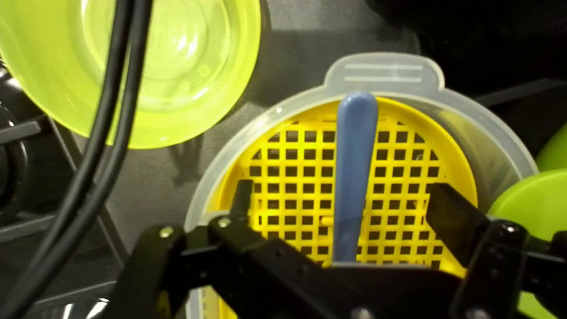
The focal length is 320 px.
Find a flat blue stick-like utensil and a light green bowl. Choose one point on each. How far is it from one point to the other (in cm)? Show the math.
Flat blue stick-like utensil: pixel (356, 155), depth ≈ 15.0 cm
Light green bowl: pixel (190, 119), depth ≈ 18.3 cm
Gap in the image plane ≈ 8.9 cm
Depth gap = 18.3 − 15.0 = 3.3 cm
Distance = √(gap in the image plane² + depth gap²) = √(8.9² + 3.3²) = 9.5 cm
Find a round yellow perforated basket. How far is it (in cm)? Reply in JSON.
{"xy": [292, 177], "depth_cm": 20.0}
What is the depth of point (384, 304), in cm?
8.0
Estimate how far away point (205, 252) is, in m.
0.110
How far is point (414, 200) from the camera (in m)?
0.206
